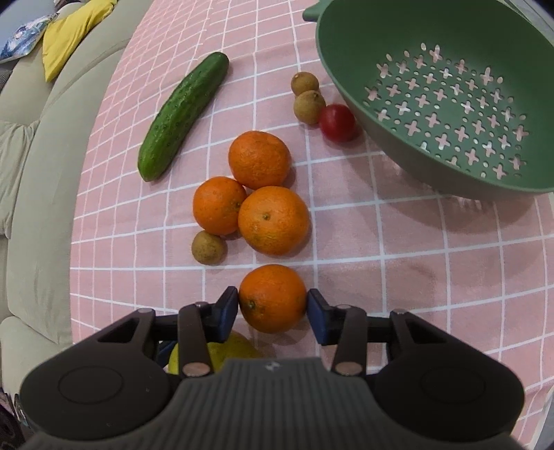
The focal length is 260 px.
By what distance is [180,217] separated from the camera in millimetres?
234

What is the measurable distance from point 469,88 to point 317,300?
228 millimetres

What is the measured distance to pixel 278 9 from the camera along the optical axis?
253 mm

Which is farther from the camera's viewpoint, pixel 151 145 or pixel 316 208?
pixel 151 145

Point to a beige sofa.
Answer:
[38, 166]

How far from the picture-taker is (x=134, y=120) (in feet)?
0.989

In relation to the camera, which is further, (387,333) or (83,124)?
(83,124)

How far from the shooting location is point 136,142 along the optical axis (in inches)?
11.30

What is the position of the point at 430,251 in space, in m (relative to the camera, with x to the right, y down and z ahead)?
(0.107, 0.013, 0.155)

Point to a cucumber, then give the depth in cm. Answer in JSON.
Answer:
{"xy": [184, 116], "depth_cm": 23.0}

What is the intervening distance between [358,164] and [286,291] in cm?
11.2

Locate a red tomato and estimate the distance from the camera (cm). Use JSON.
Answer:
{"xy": [338, 123], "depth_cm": 17.3}

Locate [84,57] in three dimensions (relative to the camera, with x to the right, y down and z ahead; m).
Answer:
(-0.641, -0.589, 0.540)

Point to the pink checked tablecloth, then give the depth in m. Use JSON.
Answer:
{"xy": [416, 249], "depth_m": 0.159}

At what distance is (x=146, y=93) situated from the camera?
11.99 inches

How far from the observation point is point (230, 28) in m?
0.273

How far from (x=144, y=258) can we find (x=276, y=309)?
0.580 ft

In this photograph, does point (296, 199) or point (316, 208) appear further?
point (316, 208)

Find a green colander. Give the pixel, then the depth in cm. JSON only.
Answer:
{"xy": [447, 93], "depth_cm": 16.4}

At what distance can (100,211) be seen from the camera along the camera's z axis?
0.291 m

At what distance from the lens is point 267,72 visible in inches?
9.12

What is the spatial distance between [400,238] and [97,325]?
348 millimetres

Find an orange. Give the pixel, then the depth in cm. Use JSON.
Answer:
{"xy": [273, 298], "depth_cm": 13.0}
